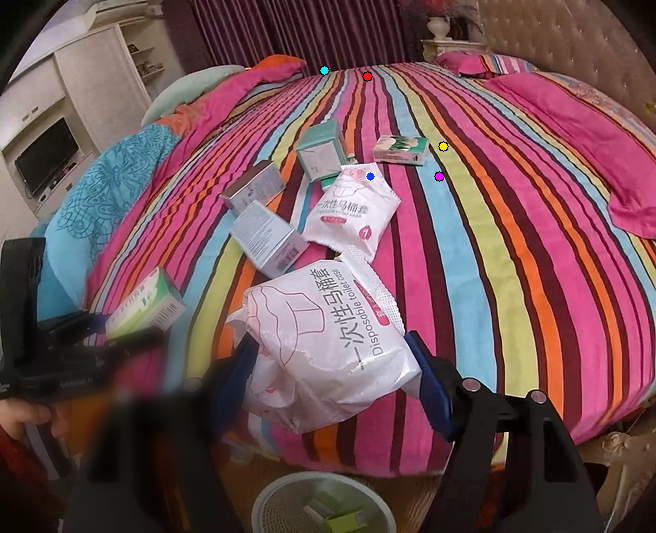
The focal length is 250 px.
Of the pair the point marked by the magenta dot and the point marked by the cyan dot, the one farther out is the point marked by the cyan dot.
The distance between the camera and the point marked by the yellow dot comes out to 12.5 inches.
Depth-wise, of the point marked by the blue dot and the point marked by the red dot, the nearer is the point marked by the blue dot.
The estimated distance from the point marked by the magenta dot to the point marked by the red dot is 34.6 inches.
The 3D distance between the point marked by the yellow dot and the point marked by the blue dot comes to 6.8 inches.
